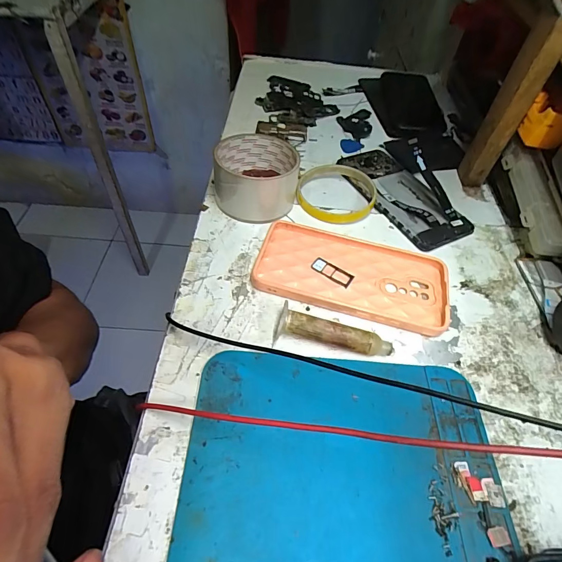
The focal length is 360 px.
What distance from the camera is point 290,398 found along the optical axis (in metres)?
0.251

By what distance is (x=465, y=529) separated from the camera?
21.2 cm

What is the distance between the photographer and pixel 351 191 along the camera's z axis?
41.0 centimetres

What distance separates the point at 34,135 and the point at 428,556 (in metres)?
1.798

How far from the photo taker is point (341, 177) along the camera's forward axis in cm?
41.2

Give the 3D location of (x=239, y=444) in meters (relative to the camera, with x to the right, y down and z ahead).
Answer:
(-0.026, 0.104, 0.230)

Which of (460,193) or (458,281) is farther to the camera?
(460,193)

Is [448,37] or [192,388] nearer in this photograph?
[192,388]

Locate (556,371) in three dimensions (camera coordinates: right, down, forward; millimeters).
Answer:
(216, 71, 283)

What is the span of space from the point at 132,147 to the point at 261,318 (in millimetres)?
1444

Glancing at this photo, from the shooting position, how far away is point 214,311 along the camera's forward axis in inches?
11.41

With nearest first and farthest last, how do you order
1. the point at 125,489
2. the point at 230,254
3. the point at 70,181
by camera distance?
the point at 125,489, the point at 230,254, the point at 70,181

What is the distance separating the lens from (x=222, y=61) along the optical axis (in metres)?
1.217

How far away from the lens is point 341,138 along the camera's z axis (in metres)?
0.468

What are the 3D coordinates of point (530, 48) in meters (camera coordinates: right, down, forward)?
(0.219, -0.204, 0.317)

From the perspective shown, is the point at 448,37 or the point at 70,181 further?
the point at 70,181

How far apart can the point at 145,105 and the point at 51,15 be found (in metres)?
0.613

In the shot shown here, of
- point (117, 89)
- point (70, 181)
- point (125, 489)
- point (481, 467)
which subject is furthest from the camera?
point (70, 181)

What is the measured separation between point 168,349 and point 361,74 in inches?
20.92

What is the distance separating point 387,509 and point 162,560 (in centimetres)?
13.0

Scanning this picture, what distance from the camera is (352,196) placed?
40.8 cm

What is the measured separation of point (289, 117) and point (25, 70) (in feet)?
4.195

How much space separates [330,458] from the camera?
231 millimetres
